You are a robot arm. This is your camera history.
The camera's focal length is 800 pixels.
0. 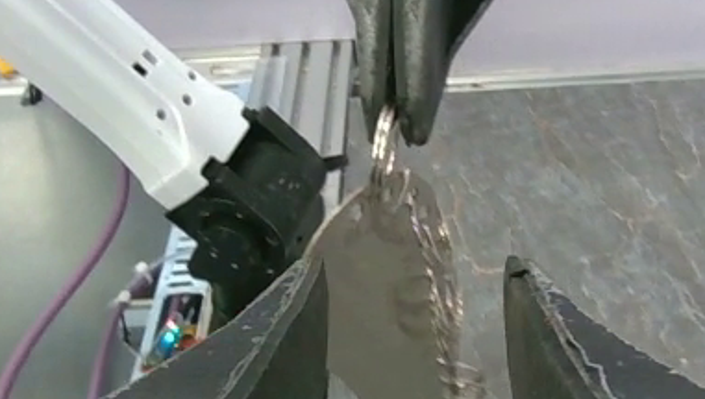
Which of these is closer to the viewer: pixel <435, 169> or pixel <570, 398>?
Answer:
pixel <570, 398>
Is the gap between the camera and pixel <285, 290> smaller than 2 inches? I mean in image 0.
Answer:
Nope
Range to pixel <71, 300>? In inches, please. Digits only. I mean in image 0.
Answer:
23.4
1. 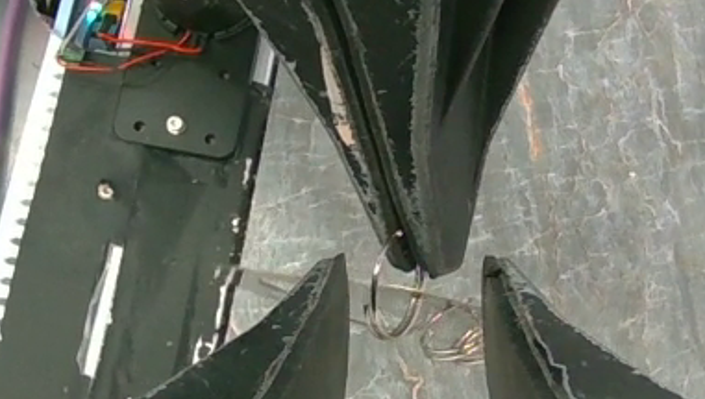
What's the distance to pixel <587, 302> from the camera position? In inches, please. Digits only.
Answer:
18.7
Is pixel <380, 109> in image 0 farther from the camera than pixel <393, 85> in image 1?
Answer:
Yep
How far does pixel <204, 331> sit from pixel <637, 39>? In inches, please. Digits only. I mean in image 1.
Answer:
12.9
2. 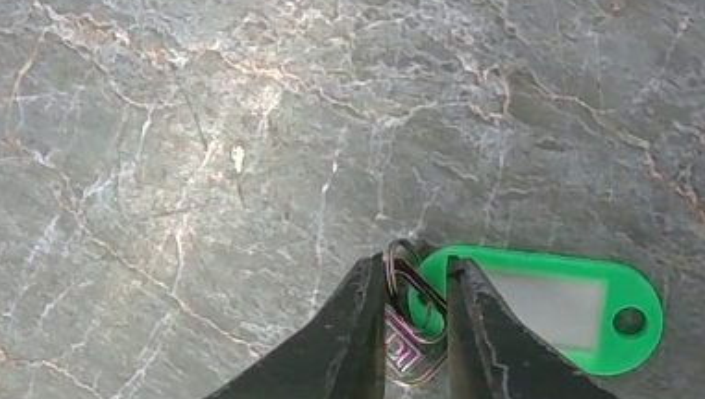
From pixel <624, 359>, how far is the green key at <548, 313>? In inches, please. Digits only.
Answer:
0.7
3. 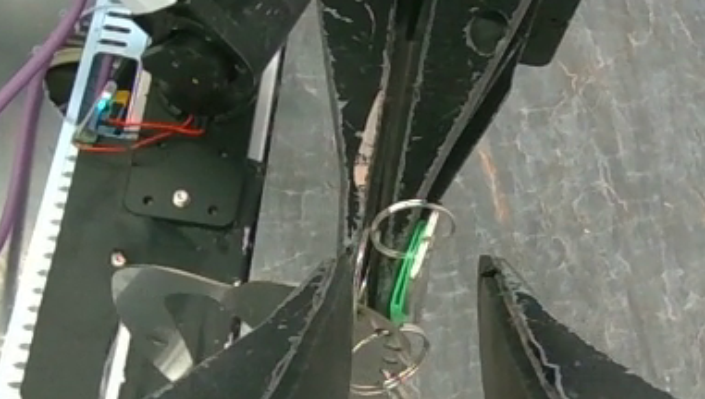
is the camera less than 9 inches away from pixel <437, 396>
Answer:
Nope
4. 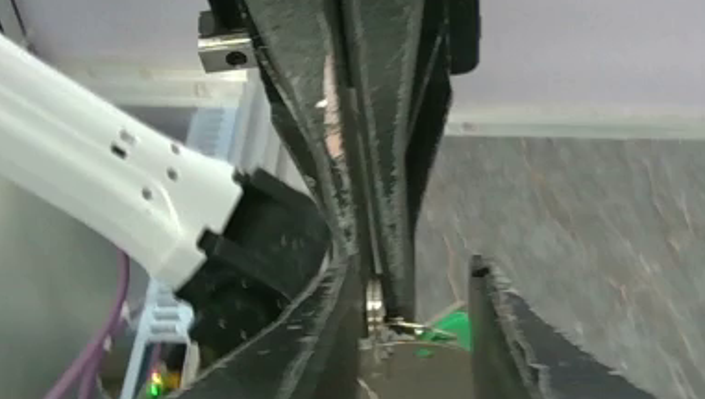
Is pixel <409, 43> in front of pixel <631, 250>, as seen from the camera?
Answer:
Yep
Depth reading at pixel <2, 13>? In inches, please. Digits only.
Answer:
28.1
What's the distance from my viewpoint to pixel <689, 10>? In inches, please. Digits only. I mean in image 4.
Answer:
27.1
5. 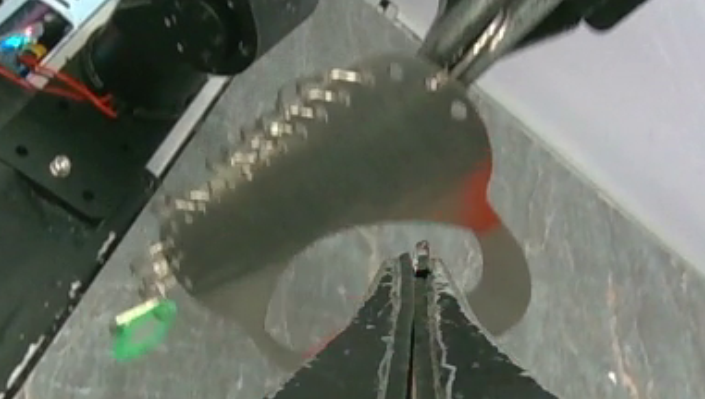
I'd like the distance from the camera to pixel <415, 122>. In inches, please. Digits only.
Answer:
7.2
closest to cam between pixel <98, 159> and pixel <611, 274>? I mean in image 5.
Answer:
pixel <98, 159>
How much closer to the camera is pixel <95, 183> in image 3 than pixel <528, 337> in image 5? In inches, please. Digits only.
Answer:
3.4
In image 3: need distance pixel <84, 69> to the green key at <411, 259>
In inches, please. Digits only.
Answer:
16.5
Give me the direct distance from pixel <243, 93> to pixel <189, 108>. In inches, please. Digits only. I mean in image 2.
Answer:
0.5
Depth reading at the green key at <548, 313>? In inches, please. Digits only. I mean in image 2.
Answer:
6.0
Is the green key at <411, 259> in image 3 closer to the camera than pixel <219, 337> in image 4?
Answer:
Yep
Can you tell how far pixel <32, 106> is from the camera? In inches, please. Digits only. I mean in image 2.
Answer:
7.0
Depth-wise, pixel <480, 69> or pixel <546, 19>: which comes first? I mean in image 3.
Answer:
pixel <480, 69>
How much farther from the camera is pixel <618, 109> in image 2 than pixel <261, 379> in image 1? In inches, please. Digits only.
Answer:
2.2
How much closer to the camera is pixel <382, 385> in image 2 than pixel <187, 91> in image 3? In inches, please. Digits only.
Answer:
12.6
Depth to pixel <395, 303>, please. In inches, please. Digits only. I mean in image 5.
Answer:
4.7
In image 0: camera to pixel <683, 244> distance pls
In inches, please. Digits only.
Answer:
22.1
